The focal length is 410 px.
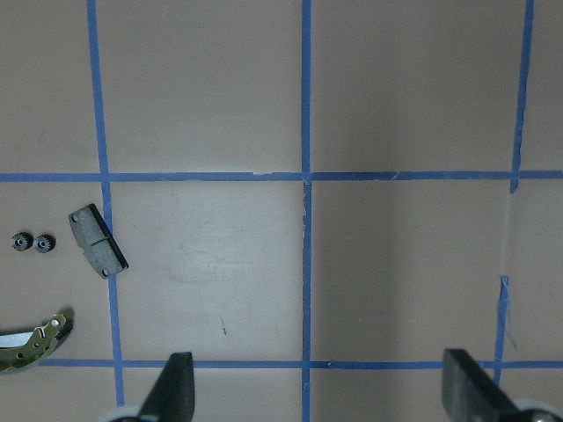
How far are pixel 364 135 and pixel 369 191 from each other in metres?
0.065

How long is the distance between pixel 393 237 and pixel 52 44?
455 mm

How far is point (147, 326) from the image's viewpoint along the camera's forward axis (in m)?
0.516

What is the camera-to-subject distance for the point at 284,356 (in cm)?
51.8

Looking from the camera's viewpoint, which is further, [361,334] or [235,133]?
[361,334]

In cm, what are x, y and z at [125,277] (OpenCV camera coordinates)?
(-19.6, 8.0, 50.6)

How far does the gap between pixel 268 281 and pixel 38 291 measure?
0.953 ft

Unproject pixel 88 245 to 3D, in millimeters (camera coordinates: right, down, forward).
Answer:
(-236, 40, 492)

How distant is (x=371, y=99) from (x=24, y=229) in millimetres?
446

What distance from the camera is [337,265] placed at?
1.633 feet

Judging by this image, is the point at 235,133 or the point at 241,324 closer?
the point at 235,133

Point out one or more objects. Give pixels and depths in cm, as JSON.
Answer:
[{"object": "block", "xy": [97, 251], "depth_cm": 49.1}, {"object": "gears", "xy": [31, 242], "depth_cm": 49.9}]

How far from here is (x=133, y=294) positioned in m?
0.510

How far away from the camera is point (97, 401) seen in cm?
53.4

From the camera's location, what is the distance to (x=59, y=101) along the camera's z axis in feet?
1.554

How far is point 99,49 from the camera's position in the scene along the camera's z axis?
46.3 cm

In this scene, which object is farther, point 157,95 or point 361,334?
point 361,334

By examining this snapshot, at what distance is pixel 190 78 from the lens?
466mm
